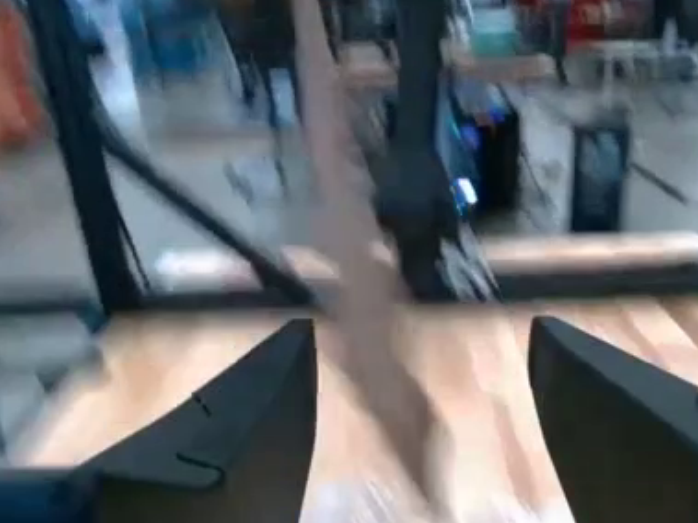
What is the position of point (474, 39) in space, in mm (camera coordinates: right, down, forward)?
(497, -881, 2339)

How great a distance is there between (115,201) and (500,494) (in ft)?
1.649

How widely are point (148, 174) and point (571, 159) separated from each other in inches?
90.74

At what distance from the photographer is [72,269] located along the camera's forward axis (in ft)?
8.775

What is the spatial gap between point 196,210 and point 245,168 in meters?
3.166

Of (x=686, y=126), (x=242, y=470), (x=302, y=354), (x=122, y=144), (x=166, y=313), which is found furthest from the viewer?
(x=686, y=126)

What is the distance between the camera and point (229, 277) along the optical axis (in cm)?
77.6

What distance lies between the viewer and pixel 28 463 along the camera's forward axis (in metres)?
0.500

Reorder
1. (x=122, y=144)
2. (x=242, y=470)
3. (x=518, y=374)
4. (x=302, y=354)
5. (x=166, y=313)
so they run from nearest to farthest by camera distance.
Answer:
(x=242, y=470), (x=302, y=354), (x=518, y=374), (x=122, y=144), (x=166, y=313)

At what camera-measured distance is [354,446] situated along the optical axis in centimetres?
49.0

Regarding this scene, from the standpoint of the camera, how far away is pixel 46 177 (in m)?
4.173

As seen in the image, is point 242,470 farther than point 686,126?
No

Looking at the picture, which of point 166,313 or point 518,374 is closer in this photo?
point 518,374

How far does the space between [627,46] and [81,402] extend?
17.003 ft

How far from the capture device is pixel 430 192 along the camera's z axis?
2.072ft

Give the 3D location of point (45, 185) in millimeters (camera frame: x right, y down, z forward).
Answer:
(-2005, -507, 3982)

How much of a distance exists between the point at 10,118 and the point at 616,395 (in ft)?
17.560

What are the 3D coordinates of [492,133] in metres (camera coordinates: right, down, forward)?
(0.698, -0.622, 2.875)

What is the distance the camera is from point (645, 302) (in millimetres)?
672

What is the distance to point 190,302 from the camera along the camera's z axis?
28.46 inches

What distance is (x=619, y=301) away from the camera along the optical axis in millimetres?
676

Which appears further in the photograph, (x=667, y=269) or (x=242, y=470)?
(x=667, y=269)

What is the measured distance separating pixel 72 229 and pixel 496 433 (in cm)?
310.1
